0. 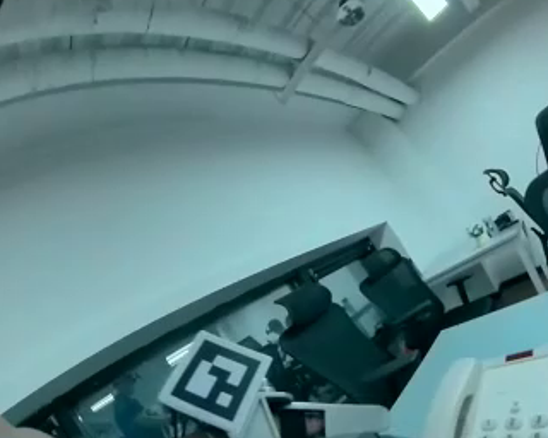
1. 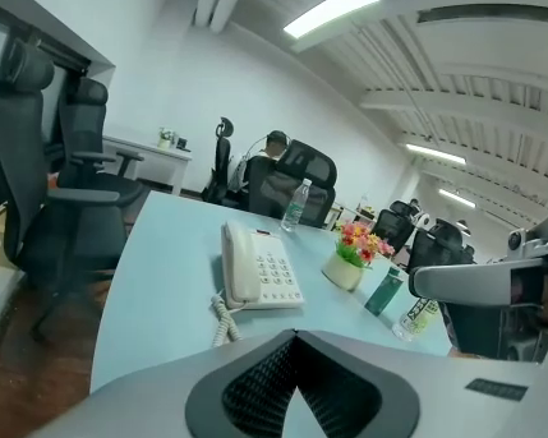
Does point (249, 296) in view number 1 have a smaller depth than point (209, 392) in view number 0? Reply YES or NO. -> NO
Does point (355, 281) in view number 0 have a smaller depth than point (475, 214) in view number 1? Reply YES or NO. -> YES
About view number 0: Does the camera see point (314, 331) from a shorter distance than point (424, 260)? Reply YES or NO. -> YES
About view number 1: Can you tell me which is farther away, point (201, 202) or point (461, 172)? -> Point (461, 172)
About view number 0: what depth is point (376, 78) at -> 220 centimetres
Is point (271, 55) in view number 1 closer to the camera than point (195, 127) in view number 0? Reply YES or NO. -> NO
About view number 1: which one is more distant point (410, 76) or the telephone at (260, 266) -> Point (410, 76)
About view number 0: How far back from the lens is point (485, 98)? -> 198 centimetres
